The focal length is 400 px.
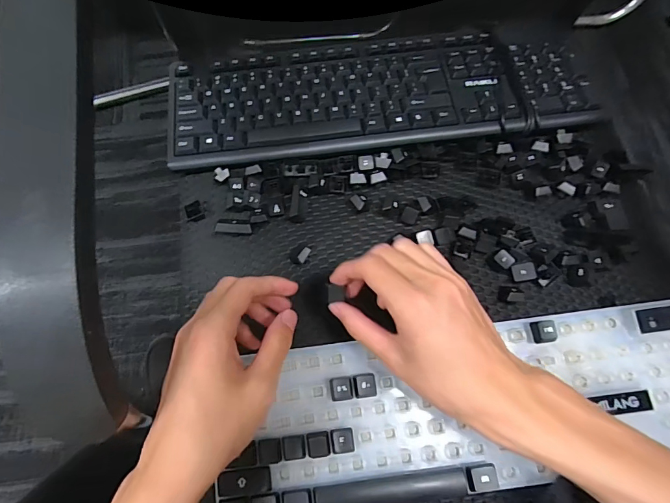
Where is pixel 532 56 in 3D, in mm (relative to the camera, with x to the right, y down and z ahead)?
(207, -205, 430)

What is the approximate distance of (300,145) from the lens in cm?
38.9

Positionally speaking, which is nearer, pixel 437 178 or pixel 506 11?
pixel 437 178

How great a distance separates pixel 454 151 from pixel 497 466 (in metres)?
0.283

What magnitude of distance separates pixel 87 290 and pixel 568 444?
0.277m

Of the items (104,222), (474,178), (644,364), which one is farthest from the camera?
(104,222)

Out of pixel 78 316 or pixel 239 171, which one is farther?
pixel 239 171

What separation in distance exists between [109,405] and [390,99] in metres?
0.360

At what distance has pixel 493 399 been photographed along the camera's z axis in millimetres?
248

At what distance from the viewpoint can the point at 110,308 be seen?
822 millimetres

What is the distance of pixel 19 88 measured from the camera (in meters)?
0.194

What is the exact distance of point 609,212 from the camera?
387 mm

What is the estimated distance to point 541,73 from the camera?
16.68 inches

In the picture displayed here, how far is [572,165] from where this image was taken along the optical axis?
1.326ft

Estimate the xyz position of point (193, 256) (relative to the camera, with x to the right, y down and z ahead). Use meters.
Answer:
(-0.141, 0.005, 0.381)

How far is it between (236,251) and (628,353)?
0.350 m

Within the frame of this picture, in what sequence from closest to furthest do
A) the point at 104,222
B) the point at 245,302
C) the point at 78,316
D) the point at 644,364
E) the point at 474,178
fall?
the point at 78,316 → the point at 245,302 → the point at 644,364 → the point at 474,178 → the point at 104,222

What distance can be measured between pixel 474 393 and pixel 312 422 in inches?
5.23

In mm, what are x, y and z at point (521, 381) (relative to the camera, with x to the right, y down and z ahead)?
(116, 82, 257)

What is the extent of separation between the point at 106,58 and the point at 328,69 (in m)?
0.799

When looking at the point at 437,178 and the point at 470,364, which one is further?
the point at 437,178

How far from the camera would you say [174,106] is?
405 mm

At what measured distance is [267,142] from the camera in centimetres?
38.8
